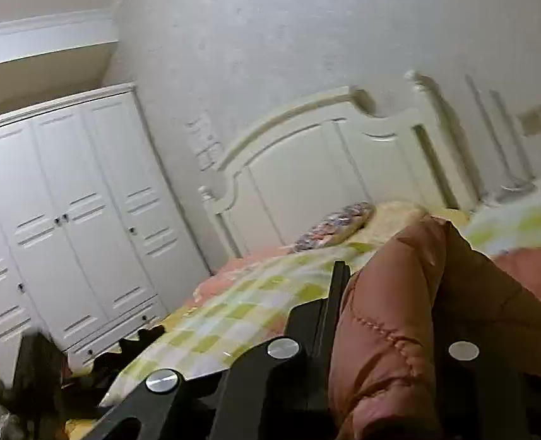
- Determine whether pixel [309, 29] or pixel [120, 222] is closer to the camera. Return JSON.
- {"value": "pixel [309, 29]"}
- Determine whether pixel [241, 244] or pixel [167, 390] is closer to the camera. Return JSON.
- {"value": "pixel [167, 390]"}
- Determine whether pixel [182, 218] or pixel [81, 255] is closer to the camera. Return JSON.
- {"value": "pixel [81, 255]"}
